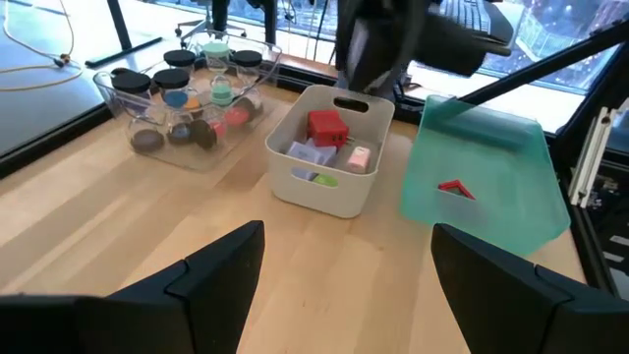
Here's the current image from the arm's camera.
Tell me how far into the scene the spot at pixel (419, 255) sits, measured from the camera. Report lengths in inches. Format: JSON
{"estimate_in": 14.9}
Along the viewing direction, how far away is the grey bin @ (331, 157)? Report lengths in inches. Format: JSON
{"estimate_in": 18.6}
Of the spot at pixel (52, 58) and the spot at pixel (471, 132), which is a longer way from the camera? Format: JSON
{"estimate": "spot at pixel (52, 58)"}
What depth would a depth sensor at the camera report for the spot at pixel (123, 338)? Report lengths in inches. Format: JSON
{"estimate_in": 1.7}
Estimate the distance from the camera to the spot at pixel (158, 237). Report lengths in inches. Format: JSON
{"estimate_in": 14.2}
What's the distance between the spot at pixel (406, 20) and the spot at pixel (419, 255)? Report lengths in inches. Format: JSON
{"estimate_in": 10.2}
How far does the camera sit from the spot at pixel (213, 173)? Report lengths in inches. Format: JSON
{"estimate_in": 17.7}
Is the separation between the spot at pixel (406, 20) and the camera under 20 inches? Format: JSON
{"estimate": true}
